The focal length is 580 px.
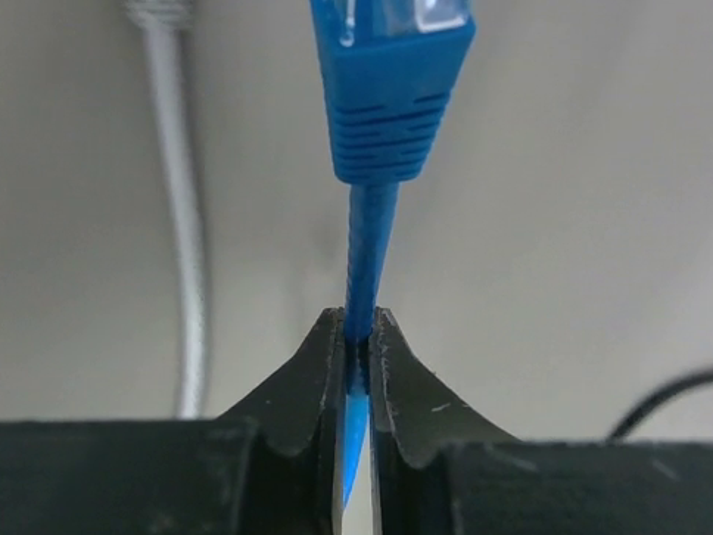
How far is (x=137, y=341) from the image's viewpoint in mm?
166

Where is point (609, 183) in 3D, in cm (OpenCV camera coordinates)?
(8.1, -2.7, 18.3)

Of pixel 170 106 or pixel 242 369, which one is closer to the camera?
pixel 170 106

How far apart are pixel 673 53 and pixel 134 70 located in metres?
0.154

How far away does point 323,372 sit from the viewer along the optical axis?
100 millimetres

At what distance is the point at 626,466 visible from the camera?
31 millimetres

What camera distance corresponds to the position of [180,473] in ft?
0.103

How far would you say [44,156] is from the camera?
0.138 meters

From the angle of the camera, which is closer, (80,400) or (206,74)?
(206,74)

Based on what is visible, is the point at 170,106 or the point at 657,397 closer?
the point at 170,106

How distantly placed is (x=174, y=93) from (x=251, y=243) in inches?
1.80

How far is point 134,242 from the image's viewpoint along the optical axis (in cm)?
15.3

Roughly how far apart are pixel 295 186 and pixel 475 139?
54mm

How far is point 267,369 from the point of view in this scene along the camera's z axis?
7.13 inches

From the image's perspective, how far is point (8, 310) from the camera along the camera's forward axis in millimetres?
153

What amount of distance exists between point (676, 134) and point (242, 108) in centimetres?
13.8

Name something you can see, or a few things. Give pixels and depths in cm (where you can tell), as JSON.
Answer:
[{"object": "blue plug", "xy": [395, 42], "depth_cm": 6.7}, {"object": "blue cable", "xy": [370, 240]}]

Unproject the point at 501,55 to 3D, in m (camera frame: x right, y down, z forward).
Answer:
(0.040, -0.059, 0.156)
